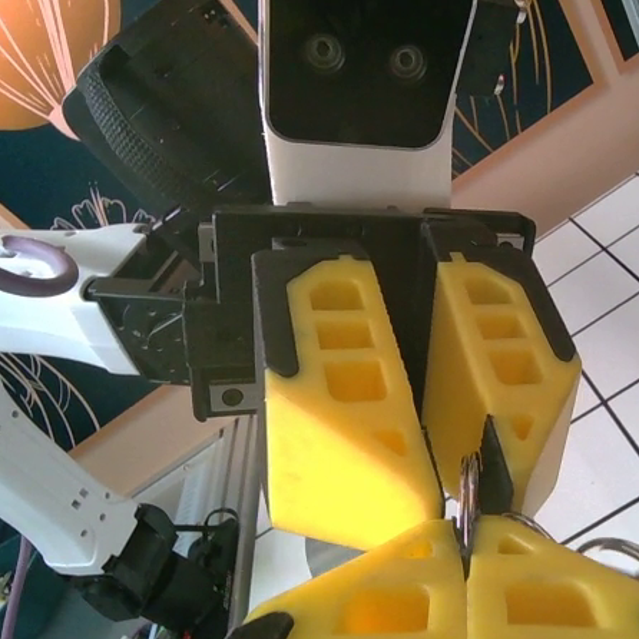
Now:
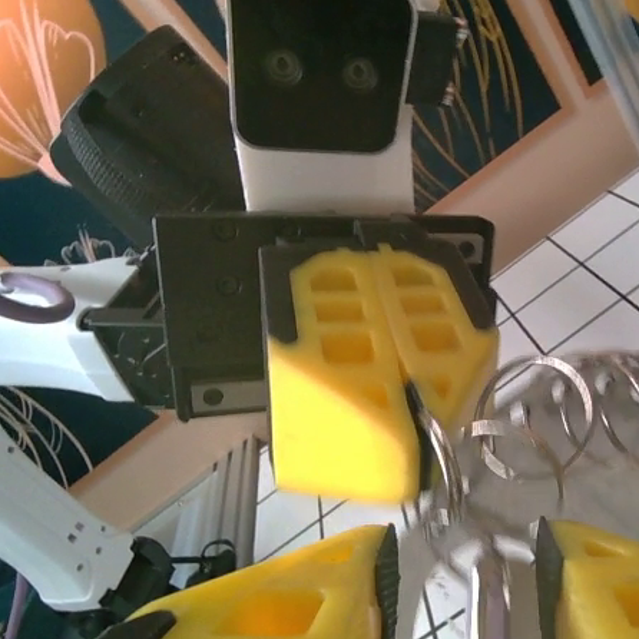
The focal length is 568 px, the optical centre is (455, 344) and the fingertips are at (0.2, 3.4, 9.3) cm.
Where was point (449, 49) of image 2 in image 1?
[507, 36]
